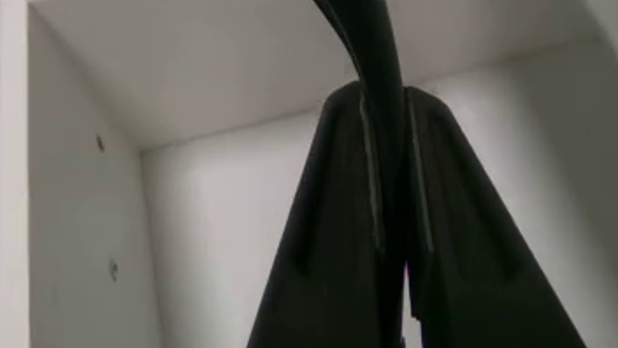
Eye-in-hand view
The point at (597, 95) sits 33.7 cm from the camera.
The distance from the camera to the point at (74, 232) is 22.3 cm.
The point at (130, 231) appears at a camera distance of 29.1 cm.
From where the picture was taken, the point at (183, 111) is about 31.5 cm away.
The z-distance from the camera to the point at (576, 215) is 31.2 cm.
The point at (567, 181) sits 32.0 cm from the camera.
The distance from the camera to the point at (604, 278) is 29.6 cm.
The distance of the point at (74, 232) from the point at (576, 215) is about 25.0 cm.
